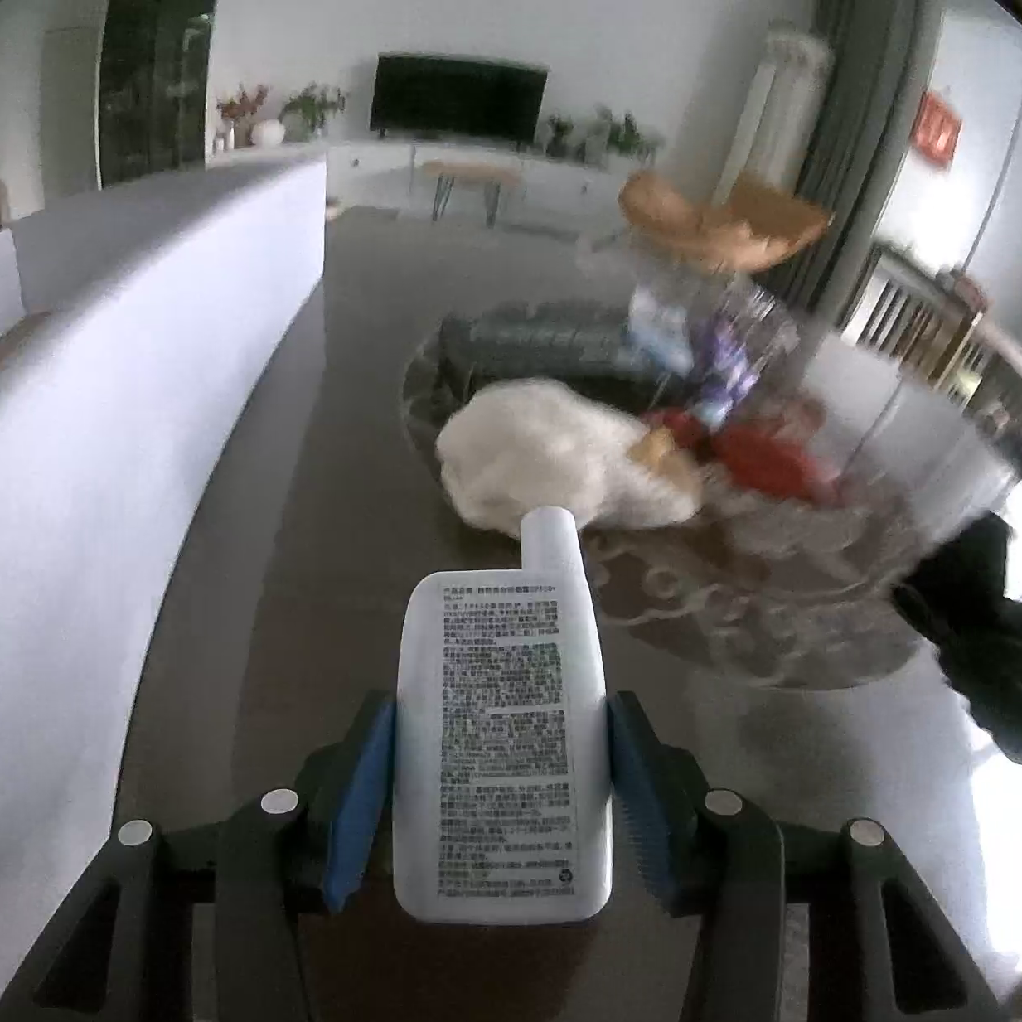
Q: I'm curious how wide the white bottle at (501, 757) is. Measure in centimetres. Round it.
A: 5
